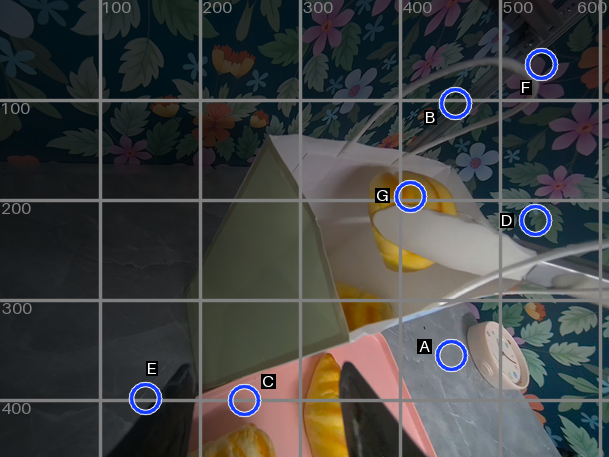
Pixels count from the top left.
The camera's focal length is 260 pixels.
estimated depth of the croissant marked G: 7.4 in
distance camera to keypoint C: 12.2 in
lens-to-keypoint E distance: 10.2 in
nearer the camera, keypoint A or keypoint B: Keypoint A
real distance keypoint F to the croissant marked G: 25.9 in
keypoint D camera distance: 25.3 in
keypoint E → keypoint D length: 31.4 in
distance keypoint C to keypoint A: 17.8 in
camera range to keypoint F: 24.0 in
